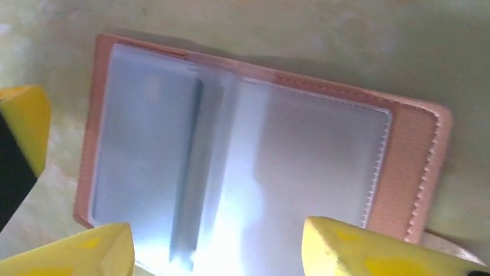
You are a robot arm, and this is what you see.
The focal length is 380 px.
The card holder near column 256, row 149: nearer than 0.03 m to the end effector's fingertips? (yes/no) no
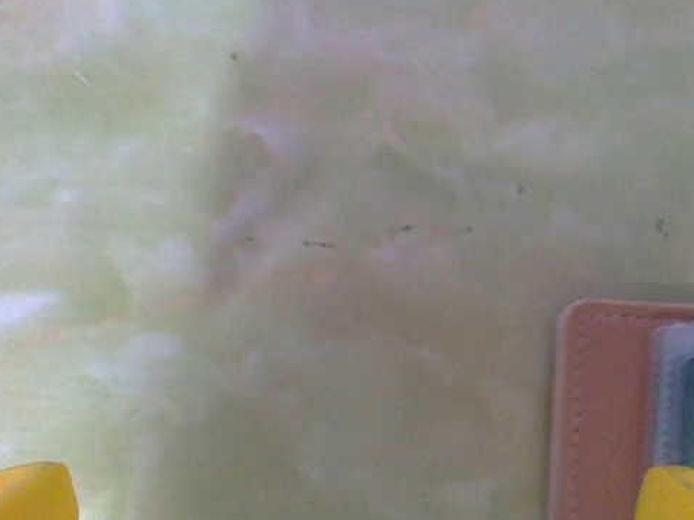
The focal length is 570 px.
The holder near column 601, row 455: nearer than 0.04 m to the end effector's fingertips? (yes/no) no
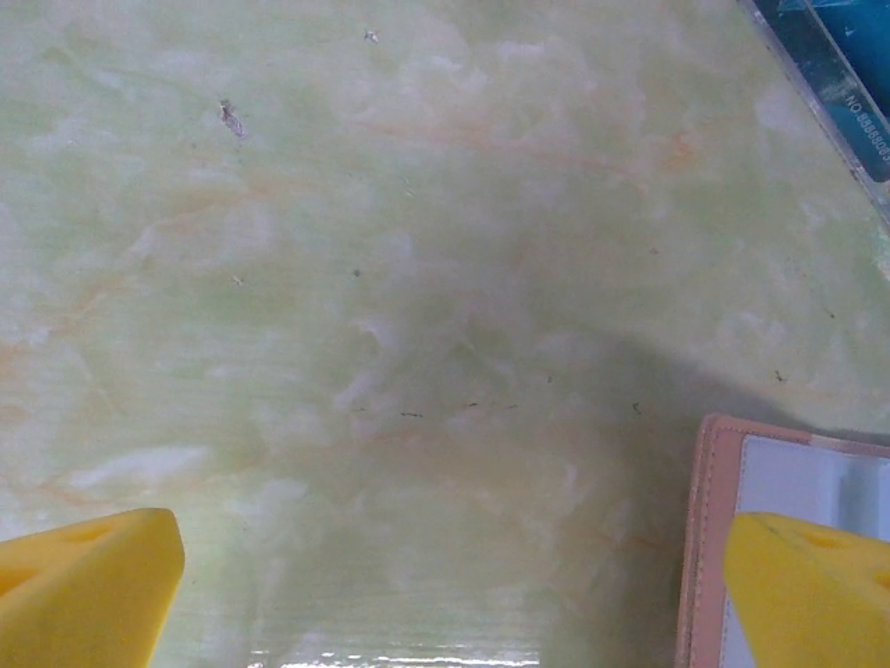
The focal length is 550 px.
The card near column 835, row 63: nearer than 0.4 m to the end effector's fingertips? (yes/no) yes
